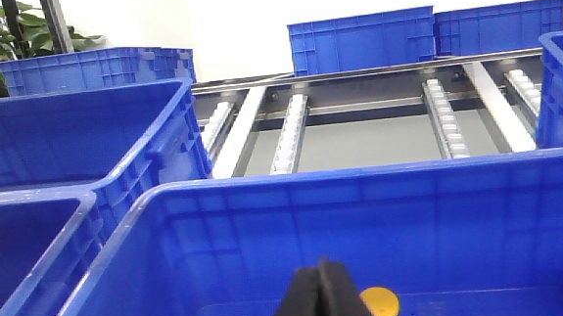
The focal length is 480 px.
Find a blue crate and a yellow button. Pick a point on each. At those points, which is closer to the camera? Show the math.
Blue crate: pixel (390, 38), depth ≈ 133.1 cm
Yellow button: pixel (382, 300), depth ≈ 41.4 cm
Depths: 41.4 < 133.1
Closer to the camera: yellow button
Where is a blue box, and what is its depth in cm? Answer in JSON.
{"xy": [510, 26], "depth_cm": 154.4}
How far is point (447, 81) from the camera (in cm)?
101.7
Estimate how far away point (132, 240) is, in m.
0.423
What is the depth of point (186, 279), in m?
0.510
